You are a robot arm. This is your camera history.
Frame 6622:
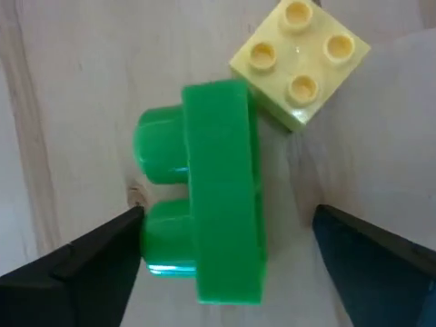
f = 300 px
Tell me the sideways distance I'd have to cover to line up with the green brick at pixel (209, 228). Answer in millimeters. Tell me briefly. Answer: Best guess: 9 mm left.
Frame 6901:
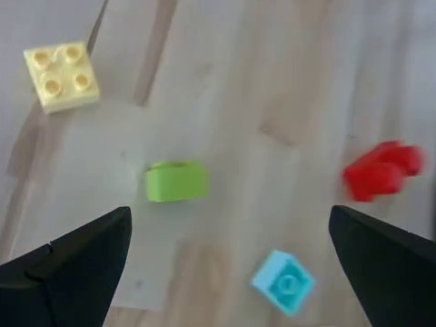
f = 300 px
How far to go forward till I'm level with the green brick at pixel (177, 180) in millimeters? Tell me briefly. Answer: The green brick at pixel (177, 180) is 62 mm ahead.
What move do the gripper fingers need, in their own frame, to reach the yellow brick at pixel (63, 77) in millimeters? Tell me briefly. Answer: 90 mm left, 47 mm up and 73 mm forward, relative to the hand.
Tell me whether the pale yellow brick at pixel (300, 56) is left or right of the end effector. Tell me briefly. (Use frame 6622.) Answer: It's right for the pale yellow brick at pixel (300, 56).
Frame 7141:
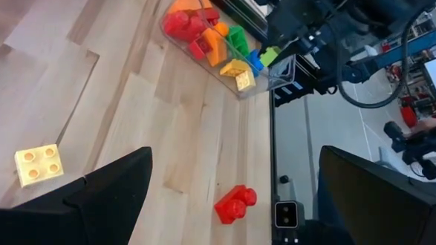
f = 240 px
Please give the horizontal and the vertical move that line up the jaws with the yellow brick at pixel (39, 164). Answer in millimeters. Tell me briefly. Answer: That's 176 mm left and 66 mm down.
